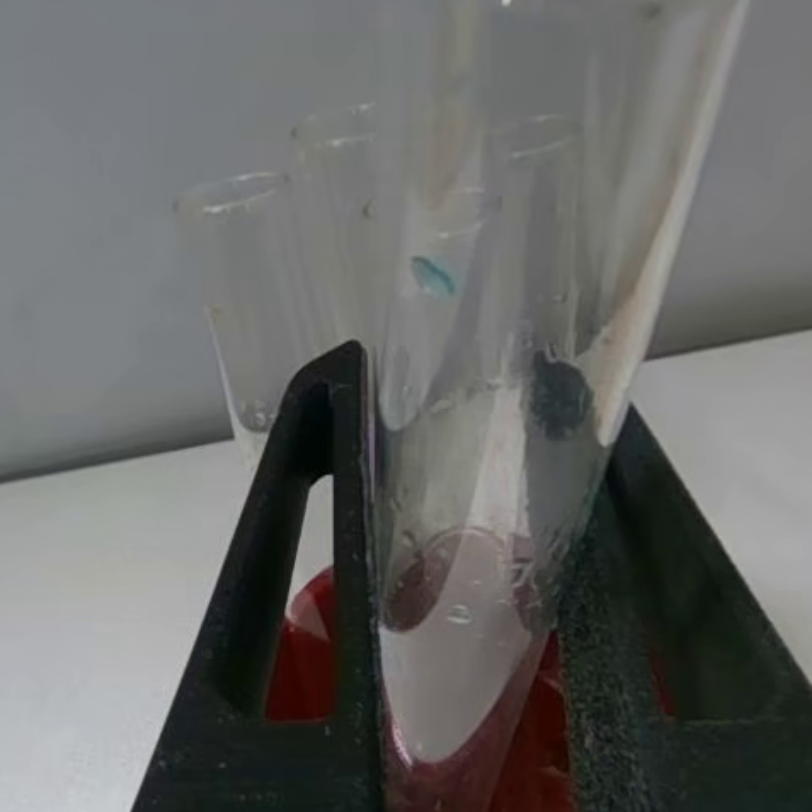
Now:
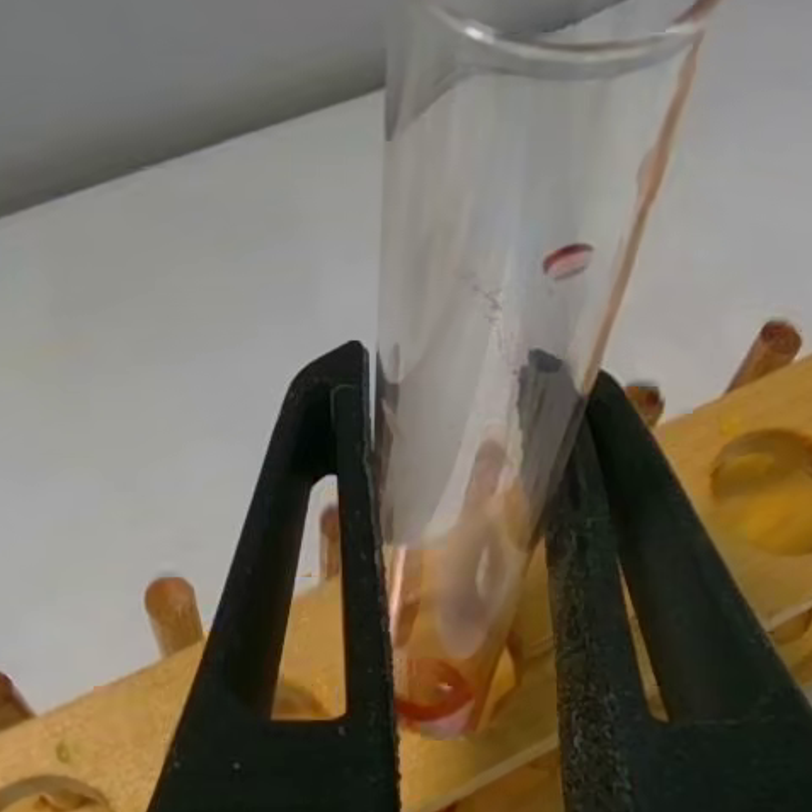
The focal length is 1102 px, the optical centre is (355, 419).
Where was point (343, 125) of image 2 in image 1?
out of view
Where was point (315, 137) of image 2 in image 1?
out of view
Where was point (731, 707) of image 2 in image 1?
on the gripper
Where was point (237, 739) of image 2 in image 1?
on the gripper
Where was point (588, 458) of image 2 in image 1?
on the gripper
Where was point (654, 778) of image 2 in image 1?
on the gripper
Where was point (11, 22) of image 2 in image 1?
out of view
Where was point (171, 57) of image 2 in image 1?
out of view
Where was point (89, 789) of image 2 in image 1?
out of view
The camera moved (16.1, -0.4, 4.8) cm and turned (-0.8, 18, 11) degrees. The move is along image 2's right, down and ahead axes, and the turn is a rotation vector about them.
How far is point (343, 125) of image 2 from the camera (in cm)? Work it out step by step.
Match in image 1: out of view, so can't triangulate
Depth by eye ≈ 34.0 cm
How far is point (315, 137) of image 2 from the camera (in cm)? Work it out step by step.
Match in image 1: out of view, so can't triangulate
Depth by eye ≈ 33.7 cm
